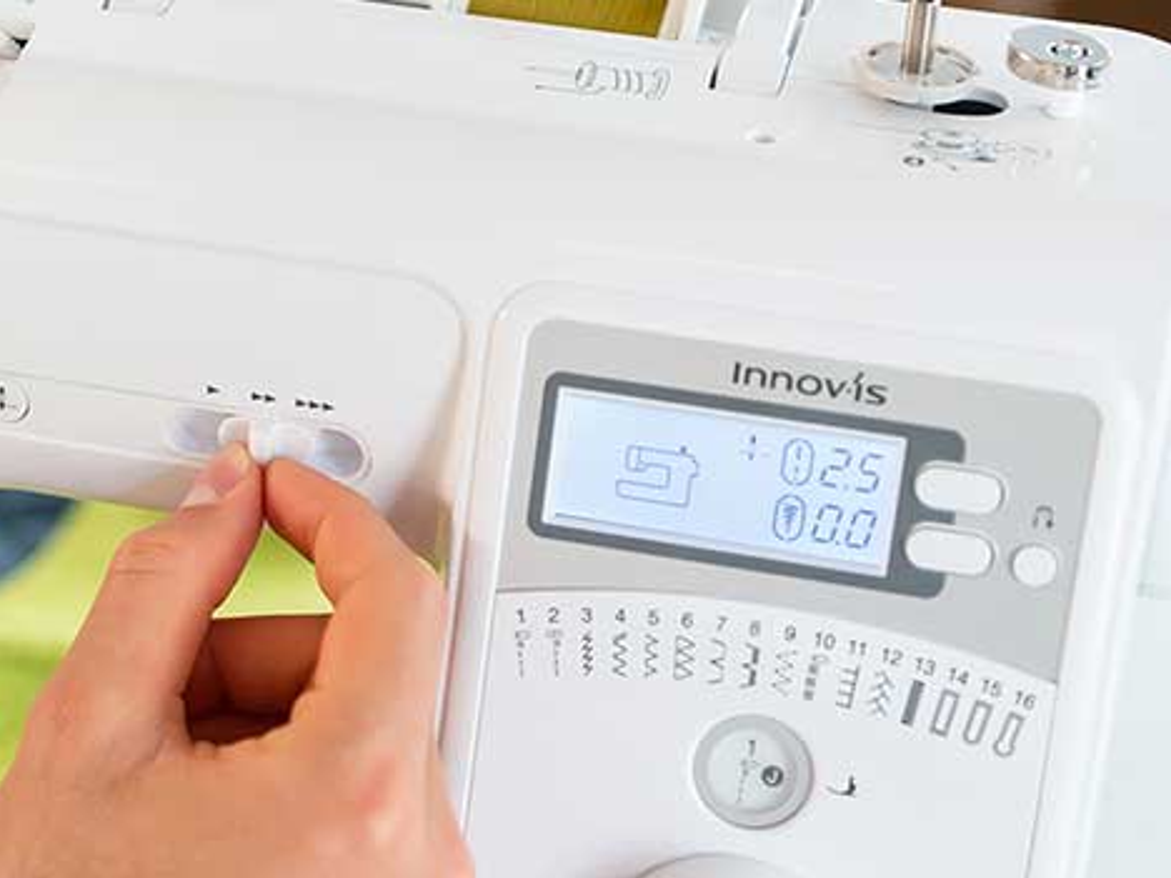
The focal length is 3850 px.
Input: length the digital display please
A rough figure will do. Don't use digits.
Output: Six centimetres
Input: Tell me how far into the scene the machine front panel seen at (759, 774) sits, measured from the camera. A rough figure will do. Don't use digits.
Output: Sixty-three centimetres
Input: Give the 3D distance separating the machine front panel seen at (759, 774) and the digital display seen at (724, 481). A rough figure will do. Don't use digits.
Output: Five centimetres
